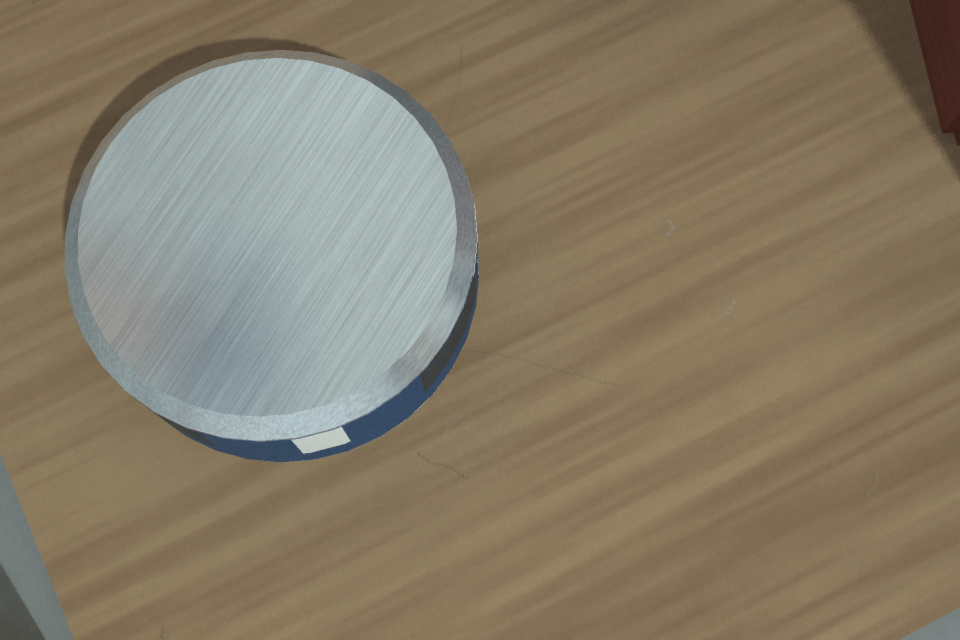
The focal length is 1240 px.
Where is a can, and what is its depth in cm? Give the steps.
Position in the image: (275, 255)
Edge pixels: (113, 127), (445, 376)
Size in the image = sqrt((445 - 113)^2 + (376 - 127)^2) = 415 px
Physical size: about 8.7 cm
Distance = focal length * physical size / size in the image = 1240 * 8.7 / 415 = 26.0 cm
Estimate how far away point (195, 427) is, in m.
0.24
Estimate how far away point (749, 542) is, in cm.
26.7
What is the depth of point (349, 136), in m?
0.26
